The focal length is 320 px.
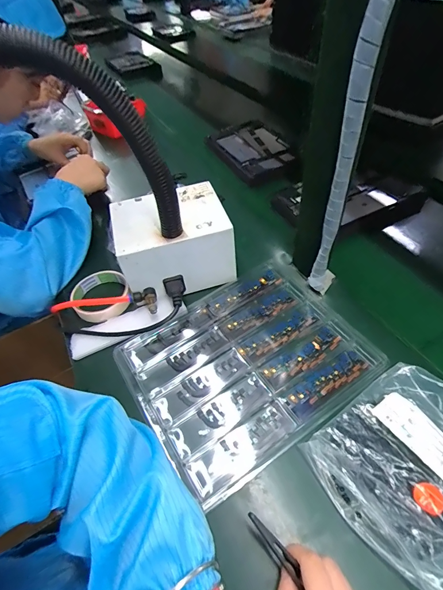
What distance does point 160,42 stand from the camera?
197.6 centimetres

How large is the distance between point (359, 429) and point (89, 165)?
0.620 metres

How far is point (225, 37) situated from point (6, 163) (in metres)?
1.447

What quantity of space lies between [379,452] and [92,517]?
27.0 centimetres

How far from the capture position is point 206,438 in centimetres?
35.0

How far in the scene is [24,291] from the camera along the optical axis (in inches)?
18.66

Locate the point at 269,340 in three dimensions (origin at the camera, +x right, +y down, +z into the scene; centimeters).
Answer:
(6.3, 5.9, 42.6)

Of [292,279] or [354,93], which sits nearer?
[354,93]

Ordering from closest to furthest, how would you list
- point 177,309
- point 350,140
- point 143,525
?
point 143,525, point 350,140, point 177,309

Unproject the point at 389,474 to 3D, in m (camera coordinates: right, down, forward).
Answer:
(0.163, 0.175, 0.314)

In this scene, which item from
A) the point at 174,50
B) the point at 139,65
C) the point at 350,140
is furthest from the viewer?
the point at 174,50

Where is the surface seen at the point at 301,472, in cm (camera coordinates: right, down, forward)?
(8.0, 17.9, 32.5)

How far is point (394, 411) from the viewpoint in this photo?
0.341 metres

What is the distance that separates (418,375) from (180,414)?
0.269 metres

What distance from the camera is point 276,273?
0.501 meters

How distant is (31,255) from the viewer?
0.492 metres

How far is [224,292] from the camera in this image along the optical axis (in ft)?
1.567

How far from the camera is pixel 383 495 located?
0.941ft

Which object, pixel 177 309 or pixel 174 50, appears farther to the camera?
pixel 174 50

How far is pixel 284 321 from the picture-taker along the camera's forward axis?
442 mm

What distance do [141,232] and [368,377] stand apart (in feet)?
1.118

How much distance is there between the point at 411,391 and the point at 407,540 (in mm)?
138

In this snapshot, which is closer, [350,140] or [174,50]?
[350,140]
